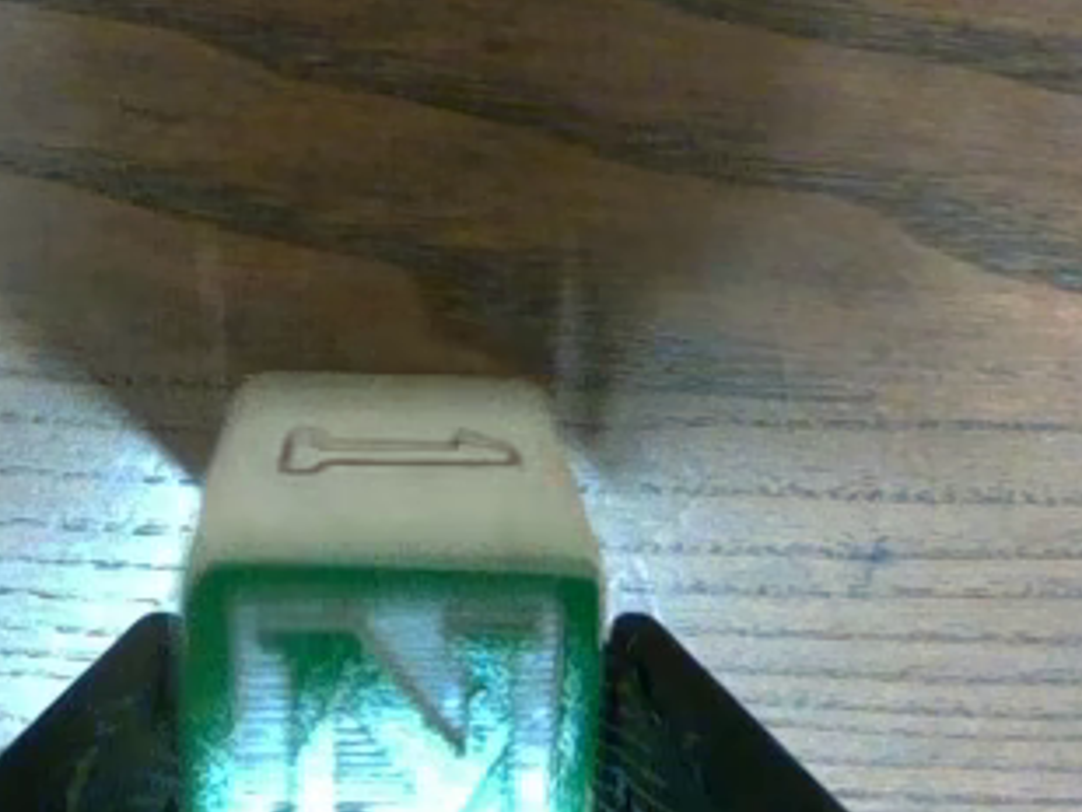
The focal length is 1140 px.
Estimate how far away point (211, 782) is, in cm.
7.9
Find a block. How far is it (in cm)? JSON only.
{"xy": [393, 558], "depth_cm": 7.9}
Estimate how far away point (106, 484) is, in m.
0.109
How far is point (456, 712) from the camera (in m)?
0.079
